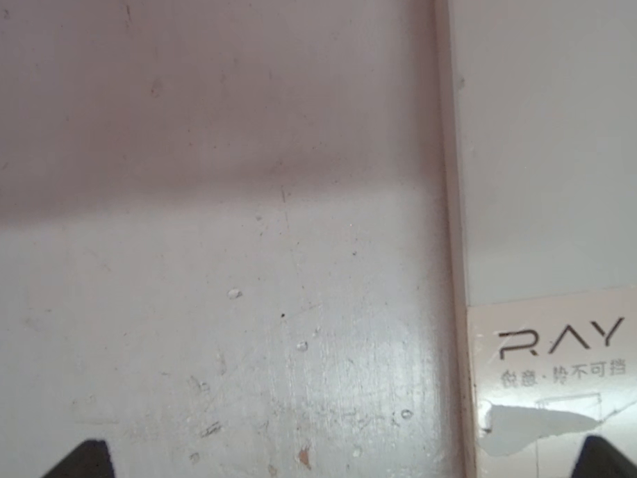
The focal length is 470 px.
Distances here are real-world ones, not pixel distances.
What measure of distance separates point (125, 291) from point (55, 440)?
5.6cm

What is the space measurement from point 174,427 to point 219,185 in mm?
81

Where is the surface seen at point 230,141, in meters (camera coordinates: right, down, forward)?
(-0.027, -0.029, 0.144)

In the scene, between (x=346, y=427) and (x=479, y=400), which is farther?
(x=346, y=427)

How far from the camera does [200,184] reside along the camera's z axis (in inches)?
5.77

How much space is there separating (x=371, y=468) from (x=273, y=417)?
0.136 feet

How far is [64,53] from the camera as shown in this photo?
13.5 cm

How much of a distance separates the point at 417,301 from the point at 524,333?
0.114ft

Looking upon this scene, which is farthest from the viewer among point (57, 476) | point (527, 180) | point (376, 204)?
point (376, 204)

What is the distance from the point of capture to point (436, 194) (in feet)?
0.496

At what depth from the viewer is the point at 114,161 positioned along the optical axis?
0.471 ft

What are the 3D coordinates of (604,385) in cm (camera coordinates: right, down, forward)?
(9.0, 4.2, 14.7)

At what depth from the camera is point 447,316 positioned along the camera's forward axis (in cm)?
16.2

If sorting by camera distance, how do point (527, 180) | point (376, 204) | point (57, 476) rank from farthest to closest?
point (376, 204) > point (527, 180) > point (57, 476)

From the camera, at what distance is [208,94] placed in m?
0.140

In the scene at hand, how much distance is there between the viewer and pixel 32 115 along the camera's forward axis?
13.9 centimetres

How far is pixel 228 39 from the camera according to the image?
0.447 feet

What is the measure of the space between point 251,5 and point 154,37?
30 mm

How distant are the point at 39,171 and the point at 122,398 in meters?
0.074

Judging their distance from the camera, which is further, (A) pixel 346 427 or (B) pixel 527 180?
(A) pixel 346 427

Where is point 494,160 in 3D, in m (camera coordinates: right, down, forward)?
(0.050, -0.021, 0.130)

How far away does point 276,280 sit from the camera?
0.156m
